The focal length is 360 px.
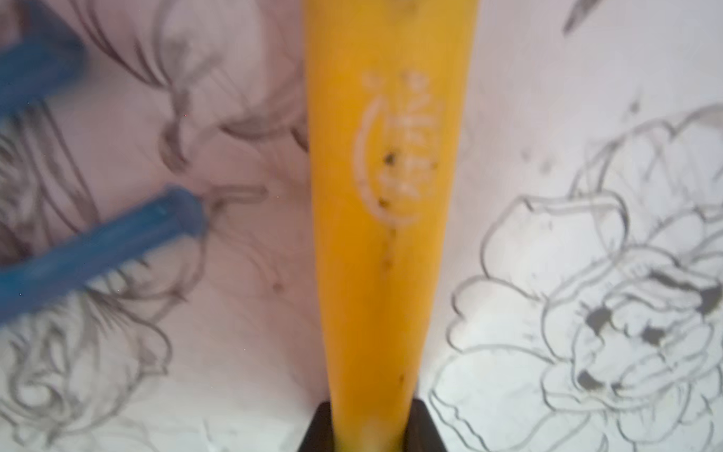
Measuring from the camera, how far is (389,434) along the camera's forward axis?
78mm

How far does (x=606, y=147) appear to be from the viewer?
0.077m

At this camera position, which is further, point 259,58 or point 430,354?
point 430,354

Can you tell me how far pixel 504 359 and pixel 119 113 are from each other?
4.09 inches

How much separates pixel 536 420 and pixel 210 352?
0.305ft

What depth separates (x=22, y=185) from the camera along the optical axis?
0.074 m

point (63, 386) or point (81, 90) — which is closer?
point (81, 90)

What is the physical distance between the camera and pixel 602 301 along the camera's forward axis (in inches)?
3.56

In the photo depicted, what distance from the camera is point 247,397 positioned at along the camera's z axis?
95mm

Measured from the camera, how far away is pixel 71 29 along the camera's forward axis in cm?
6.4

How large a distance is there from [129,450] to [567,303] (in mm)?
123

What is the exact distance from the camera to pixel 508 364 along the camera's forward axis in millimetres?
96

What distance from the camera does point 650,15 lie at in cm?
6.8

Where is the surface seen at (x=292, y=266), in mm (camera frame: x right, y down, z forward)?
(-16, 8, 82)

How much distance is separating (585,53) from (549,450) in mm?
104

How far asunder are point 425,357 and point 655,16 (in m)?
0.086

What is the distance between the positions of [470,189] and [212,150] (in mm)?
55

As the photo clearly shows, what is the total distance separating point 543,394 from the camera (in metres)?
0.101

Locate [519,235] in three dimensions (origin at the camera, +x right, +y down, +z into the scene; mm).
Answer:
(37, 2, 83)

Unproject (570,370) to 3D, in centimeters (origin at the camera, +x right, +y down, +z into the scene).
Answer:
(5.8, 3.7, 9.8)

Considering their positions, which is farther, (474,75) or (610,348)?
(610,348)
